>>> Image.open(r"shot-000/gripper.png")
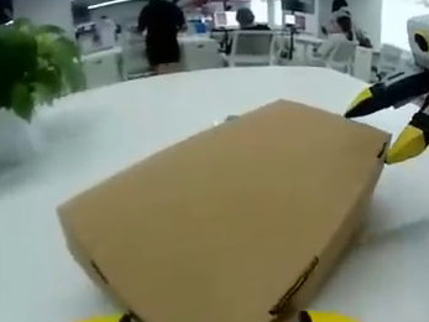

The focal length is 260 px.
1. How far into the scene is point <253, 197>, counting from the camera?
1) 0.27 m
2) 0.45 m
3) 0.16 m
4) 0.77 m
3
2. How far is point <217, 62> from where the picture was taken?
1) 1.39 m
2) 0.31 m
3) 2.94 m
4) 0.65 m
3
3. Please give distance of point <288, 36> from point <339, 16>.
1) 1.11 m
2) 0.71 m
1
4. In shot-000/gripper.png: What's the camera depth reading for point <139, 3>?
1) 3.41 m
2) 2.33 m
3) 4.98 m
3
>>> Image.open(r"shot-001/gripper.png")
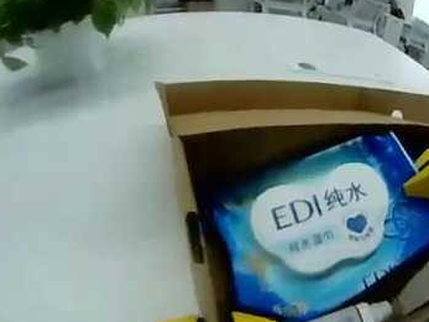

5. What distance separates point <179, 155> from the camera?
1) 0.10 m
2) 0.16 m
2
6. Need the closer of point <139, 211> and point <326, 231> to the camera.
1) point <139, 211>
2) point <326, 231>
2
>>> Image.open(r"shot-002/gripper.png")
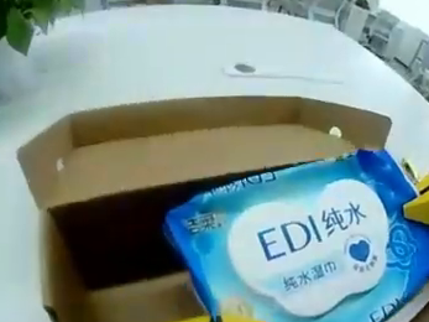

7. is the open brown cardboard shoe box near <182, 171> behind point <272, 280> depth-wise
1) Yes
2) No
1
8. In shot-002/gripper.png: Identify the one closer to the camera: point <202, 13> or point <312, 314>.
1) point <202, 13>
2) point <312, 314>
2
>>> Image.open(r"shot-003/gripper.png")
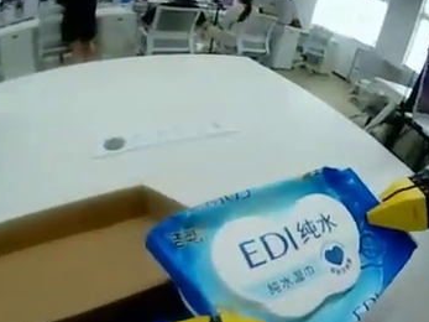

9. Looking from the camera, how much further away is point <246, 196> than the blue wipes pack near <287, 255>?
0.03 m
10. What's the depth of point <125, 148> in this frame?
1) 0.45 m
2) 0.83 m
1
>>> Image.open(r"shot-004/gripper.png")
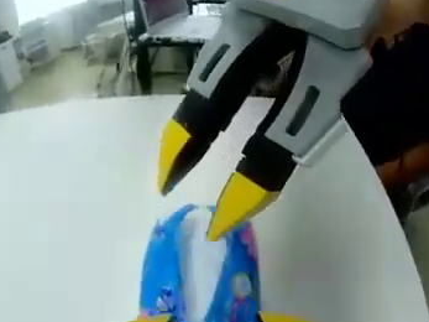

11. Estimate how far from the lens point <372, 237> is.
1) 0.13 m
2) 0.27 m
2
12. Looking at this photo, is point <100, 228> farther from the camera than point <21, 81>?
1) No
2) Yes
1
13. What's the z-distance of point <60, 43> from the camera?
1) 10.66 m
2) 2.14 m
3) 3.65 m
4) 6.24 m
3
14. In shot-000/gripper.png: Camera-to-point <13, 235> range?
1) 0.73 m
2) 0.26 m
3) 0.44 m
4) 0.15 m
2
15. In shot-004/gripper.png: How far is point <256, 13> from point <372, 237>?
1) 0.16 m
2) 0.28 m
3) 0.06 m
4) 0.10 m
2
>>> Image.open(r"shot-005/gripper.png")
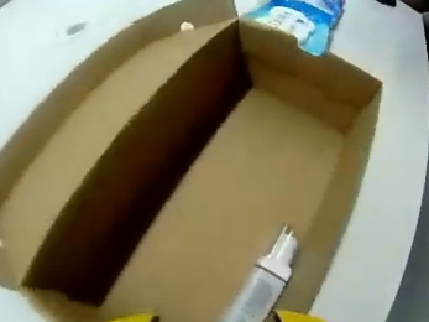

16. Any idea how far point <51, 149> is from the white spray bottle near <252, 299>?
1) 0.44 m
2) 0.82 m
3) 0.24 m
3
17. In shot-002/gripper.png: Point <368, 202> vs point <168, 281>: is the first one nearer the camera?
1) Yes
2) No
1
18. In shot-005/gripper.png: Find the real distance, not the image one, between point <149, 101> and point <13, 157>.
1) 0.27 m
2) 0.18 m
2
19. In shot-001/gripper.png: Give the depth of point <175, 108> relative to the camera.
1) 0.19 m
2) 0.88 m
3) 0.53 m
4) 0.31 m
4
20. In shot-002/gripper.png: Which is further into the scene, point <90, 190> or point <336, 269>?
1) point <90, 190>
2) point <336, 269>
1
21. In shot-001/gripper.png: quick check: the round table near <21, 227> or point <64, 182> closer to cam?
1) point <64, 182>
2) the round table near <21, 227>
2
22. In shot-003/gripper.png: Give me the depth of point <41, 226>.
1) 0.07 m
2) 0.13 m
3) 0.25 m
3
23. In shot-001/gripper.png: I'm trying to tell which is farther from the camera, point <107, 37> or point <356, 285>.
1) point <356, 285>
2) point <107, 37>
2
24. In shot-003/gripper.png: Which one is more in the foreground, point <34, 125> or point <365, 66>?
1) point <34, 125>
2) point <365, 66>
1
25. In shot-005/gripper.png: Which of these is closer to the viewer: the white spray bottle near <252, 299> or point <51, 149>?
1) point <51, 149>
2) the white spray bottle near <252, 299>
2
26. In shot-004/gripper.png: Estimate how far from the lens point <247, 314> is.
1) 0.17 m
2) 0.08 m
1
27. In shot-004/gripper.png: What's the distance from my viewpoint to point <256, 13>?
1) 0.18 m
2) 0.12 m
2
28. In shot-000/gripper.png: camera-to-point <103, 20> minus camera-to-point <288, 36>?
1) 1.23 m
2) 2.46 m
1
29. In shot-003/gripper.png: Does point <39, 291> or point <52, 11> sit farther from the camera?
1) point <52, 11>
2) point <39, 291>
1
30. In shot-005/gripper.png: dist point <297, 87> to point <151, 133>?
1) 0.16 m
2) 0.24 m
1
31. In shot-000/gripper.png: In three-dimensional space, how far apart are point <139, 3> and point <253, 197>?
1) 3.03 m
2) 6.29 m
2
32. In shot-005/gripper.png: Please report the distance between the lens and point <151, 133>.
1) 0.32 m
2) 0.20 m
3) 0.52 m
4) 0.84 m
2
